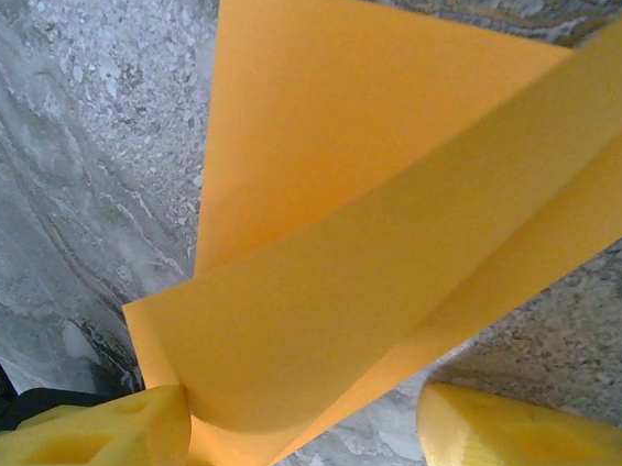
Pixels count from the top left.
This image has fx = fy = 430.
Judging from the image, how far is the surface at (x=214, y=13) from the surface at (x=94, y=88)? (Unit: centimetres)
approximately 4.5 cm
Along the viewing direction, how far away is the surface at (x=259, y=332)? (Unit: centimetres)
approximately 8.3 cm
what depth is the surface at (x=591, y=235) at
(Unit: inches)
approximately 2.5 in
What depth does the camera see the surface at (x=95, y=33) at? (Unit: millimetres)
approximately 104 mm
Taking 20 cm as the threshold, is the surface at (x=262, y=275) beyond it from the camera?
no
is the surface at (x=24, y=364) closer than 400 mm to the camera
yes
